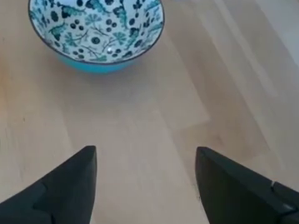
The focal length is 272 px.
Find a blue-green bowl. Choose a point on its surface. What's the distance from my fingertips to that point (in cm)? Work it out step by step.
Where the fingertips would meet: pixel (145, 167), depth ~ 10.9 cm
Blue-green bowl: pixel (96, 16), depth ~ 28.9 cm
Ahead = object depth - fingertip depth = 28.9 - 10.9 = 18.0 cm
Right of the fingertips ~ -3.5 cm
Down from the fingertips ~ -12.9 cm
Distance = sqrt(ahead**2 + right**2 + down**2) = sqrt(18.0**2 + (-3.5)**2 + (-12.9)**2) = 22.4 cm
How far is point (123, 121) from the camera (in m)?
0.28
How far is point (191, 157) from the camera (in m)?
0.27
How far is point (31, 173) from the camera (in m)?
0.24
